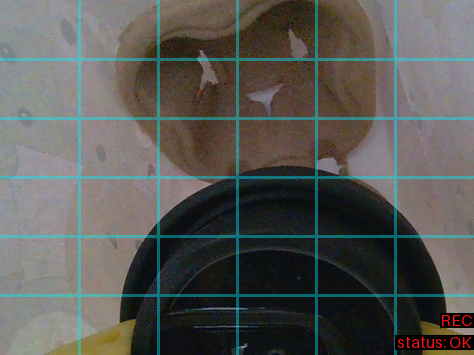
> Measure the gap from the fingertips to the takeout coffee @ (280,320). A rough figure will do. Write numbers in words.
two centimetres
